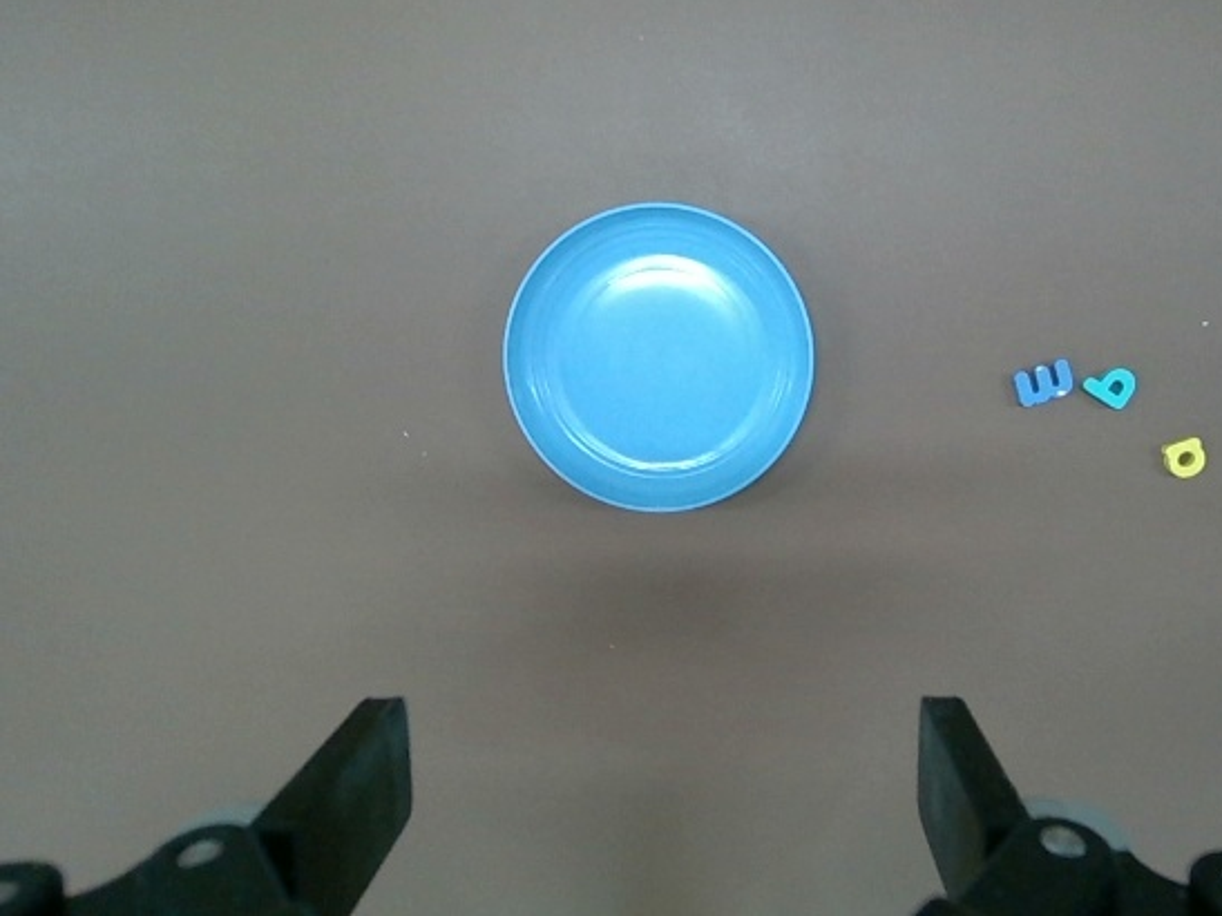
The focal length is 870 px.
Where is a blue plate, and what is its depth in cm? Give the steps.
Pixel: (660, 356)
Opposite edges: (503, 358), (814, 358)
Size in the image = 814 - 503 = 311 px
Real size ≈ 19.8 cm
Distance = focal length * real size / size in the image = 870 * 19.8 / 311 = 55.4 cm
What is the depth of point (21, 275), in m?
0.572
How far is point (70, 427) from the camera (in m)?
0.585
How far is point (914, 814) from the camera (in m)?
0.610
